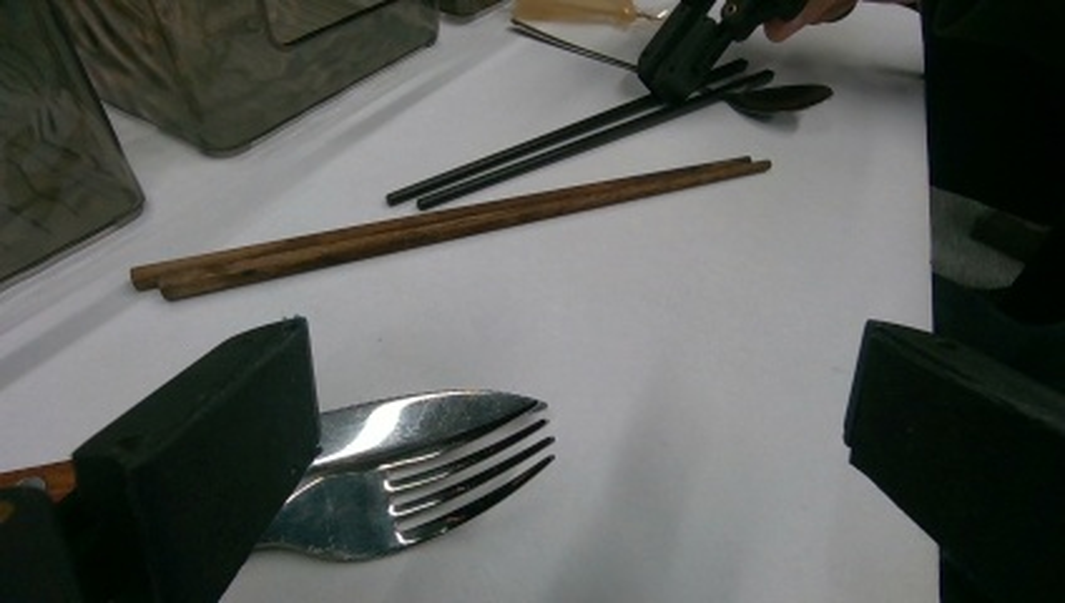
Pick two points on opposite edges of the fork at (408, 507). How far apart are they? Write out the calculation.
Actual size ≈ 2.1 cm
Endpoints: (398, 459), (417, 545)
Apparent size = sqrt((417 - 398)^2 + (545 - 459)^2) = 88 px
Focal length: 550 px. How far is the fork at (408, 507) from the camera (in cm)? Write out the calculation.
Distance = focal length * actual size / apparent size = 550 * 2.1 / 88 = 13.1 cm
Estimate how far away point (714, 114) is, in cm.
29.0
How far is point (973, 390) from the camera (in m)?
0.065
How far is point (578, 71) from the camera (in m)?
0.299
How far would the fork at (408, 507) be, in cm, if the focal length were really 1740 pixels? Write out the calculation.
Distance = focal length * actual size / apparent size = 1740 * 2.1 / 88 = 41.5 cm
